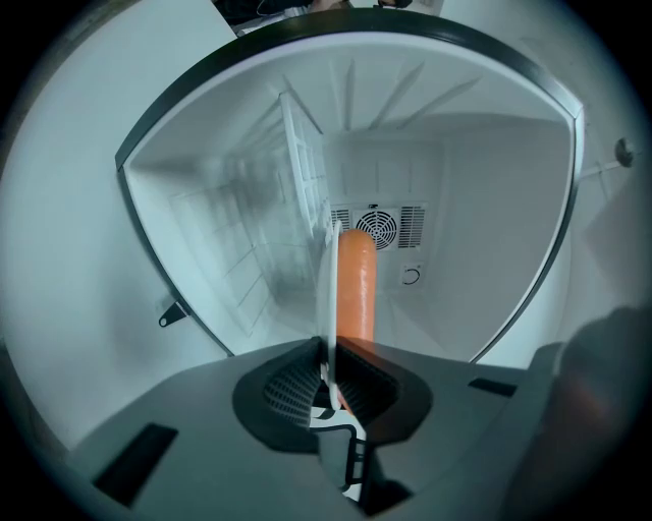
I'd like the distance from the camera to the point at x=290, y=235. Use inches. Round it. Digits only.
13
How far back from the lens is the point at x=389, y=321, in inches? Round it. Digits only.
12
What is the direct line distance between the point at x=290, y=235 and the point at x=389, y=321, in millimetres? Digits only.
283
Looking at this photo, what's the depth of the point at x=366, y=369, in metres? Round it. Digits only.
0.07
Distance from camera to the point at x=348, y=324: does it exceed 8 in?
no
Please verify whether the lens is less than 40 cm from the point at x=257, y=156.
yes
